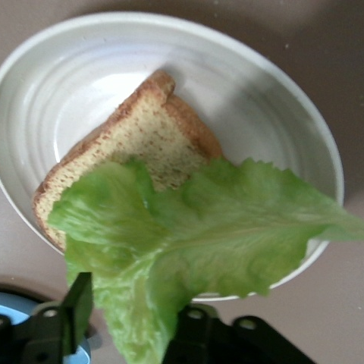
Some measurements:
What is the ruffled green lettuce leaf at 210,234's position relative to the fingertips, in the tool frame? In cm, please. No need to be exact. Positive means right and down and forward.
4, -4, -3
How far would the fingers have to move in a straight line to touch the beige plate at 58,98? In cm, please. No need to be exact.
11
